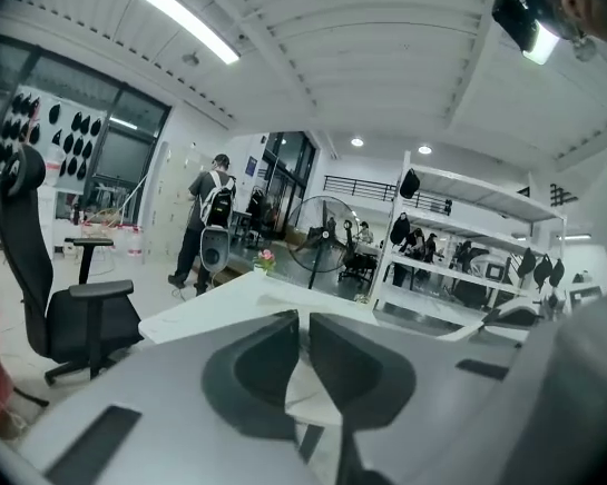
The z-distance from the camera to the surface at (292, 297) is seventy-seven centimetres.
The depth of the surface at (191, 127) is two hundred twenty-four centimetres.
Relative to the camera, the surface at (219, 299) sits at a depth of fifty-six centimetres.
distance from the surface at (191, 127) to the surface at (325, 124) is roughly two hundred thirty-three centimetres
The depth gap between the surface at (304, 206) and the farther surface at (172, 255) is sixty-one centimetres.
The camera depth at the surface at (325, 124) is two hundred thirteen centimetres.
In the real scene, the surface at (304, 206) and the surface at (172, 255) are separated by two hundred thirty centimetres, point to point.
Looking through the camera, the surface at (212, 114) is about two hundred thirty-nine centimetres away.
